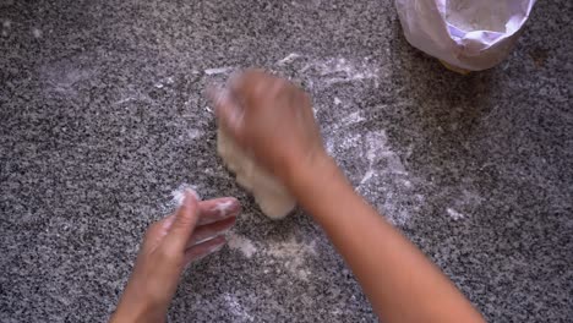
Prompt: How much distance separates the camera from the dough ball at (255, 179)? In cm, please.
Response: around 94 centimeters

